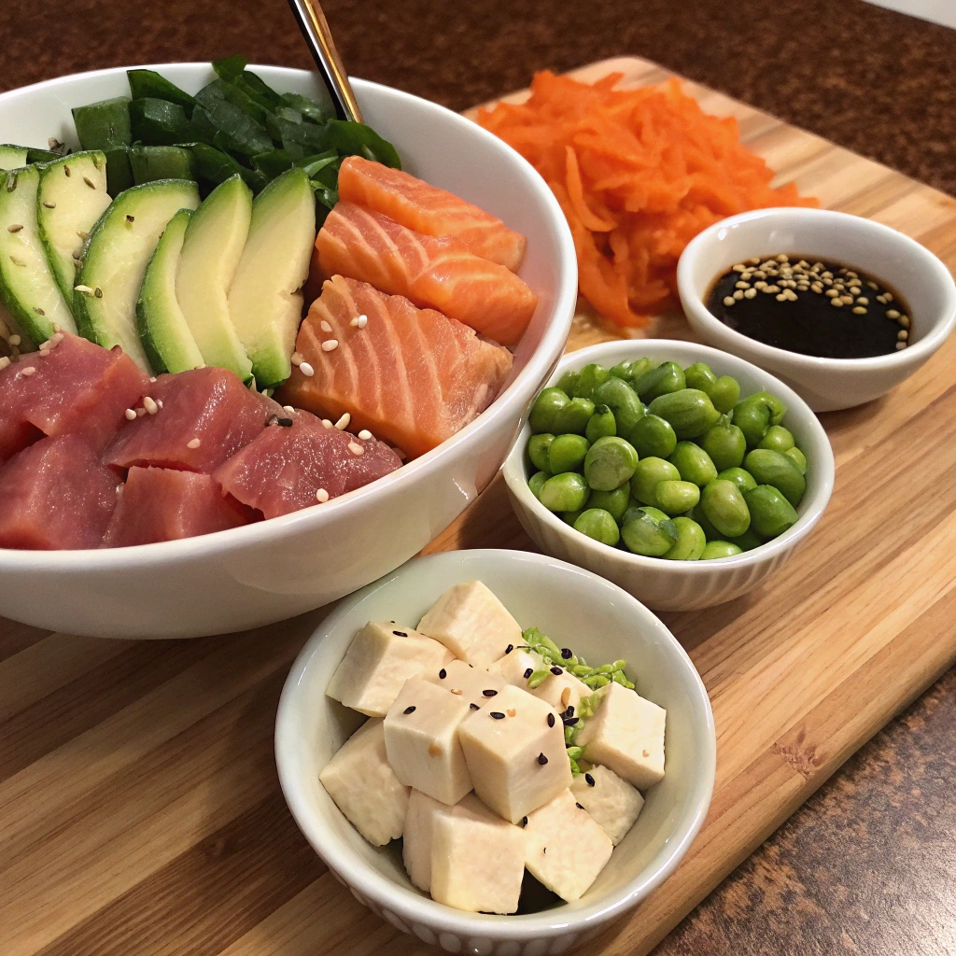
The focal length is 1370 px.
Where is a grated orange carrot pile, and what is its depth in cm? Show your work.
Pixel: (633, 182)
Endpoints: (499, 105), (705, 228)
Span in pixels = √((705 - 499)² + (228 - 105)²) = 240 px
Real span ≈ 8.4 cm
Distance = focal length × real span / span in pixels = 1370 × 8.4 / 240 = 48.0 cm
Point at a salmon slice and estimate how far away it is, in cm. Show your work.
Pixel: (393, 367)
Endpoints: (297, 341), (494, 396)
Span in pixels = √((494 - 297)² + (396 - 341)²) = 205 px
Real span ≈ 5.0 cm
Distance = focal length × real span / span in pixels = 1370 × 5.0 / 205 = 33.4 cm
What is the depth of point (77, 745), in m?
0.341
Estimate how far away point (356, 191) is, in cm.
36.1
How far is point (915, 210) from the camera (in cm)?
52.4
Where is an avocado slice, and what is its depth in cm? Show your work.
Pixel: (274, 274)
Endpoints: (260, 386), (289, 169)
Span in pixels = √((289 - 260)² + (386 - 169)²) = 219 px
Real span ≈ 5.5 cm
Distance = focal length × real span / span in pixels = 1370 × 5.5 / 219 = 34.4 cm
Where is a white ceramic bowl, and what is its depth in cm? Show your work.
Pixel: (658, 570)
Endpoints: (526, 530), (833, 456)
Span in pixels = √((833 - 526)² + (530 - 456)²) = 316 px
Real span ≈ 8.4 cm
Distance = focal length × real span / span in pixels = 1370 × 8.4 / 316 = 36.4 cm
